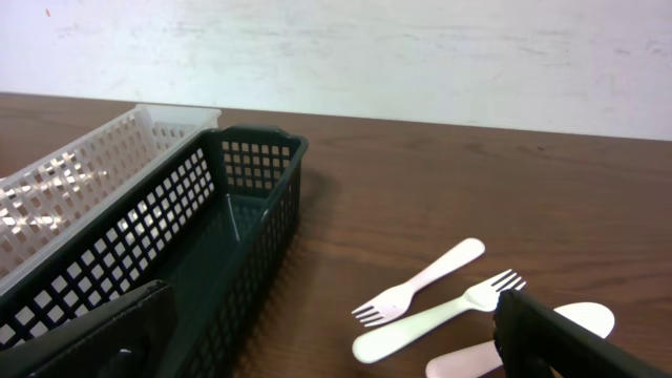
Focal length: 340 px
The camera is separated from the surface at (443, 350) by 10 in.
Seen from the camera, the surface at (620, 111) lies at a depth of 20 in.
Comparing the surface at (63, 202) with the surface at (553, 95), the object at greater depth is the surface at (553, 95).
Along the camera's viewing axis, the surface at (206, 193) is 15 in out.
